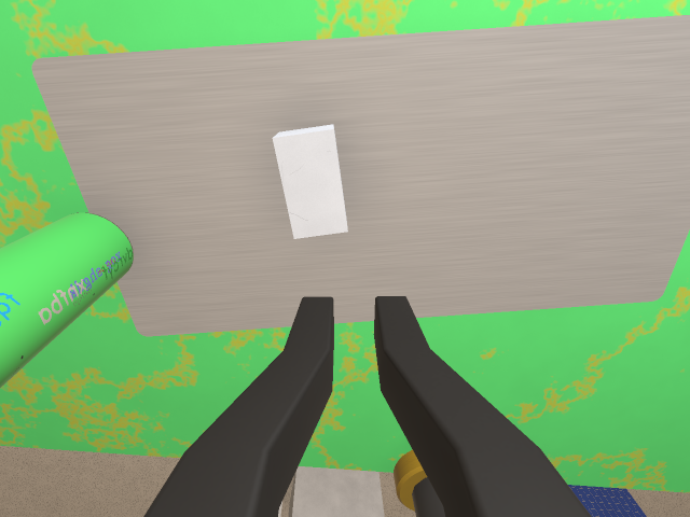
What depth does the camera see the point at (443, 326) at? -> approximately 29.8 cm
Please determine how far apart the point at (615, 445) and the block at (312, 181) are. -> approximately 43.1 cm
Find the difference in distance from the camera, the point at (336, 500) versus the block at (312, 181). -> approximately 106.8 cm
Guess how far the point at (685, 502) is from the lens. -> approximately 170.8 cm
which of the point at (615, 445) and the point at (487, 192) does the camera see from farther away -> the point at (615, 445)
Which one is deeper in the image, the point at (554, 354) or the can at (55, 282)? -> the point at (554, 354)
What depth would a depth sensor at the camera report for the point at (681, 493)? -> approximately 167.4 cm
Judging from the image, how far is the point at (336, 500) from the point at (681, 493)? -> approximately 170.9 cm
